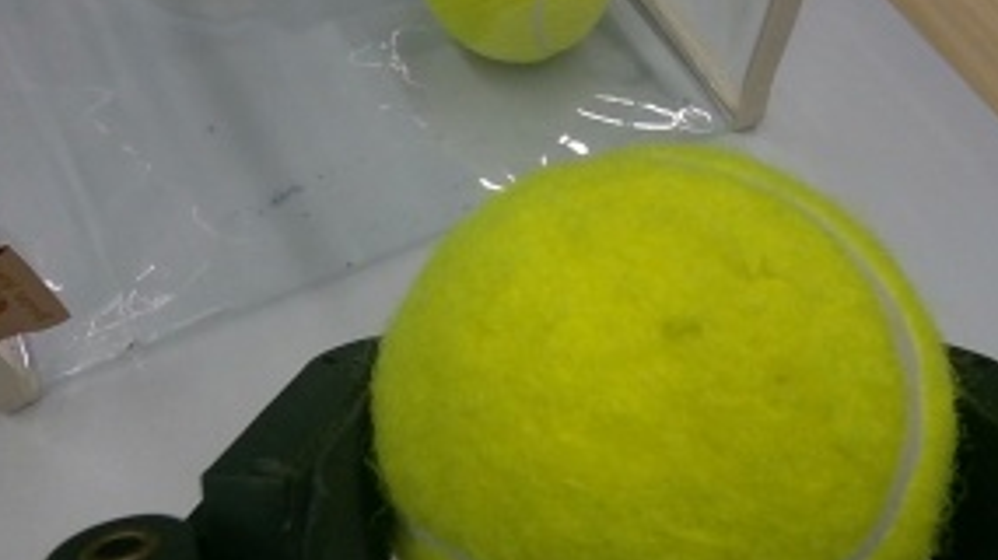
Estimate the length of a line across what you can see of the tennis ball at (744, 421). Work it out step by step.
Real size ≈ 6.0 cm
Opposite edges: (389, 500), (949, 376)
Apparent size = √((949 - 389)² + (500 - 376)²) = 574 px
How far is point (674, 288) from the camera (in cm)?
7.5
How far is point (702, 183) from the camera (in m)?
0.08
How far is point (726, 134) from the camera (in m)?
0.27
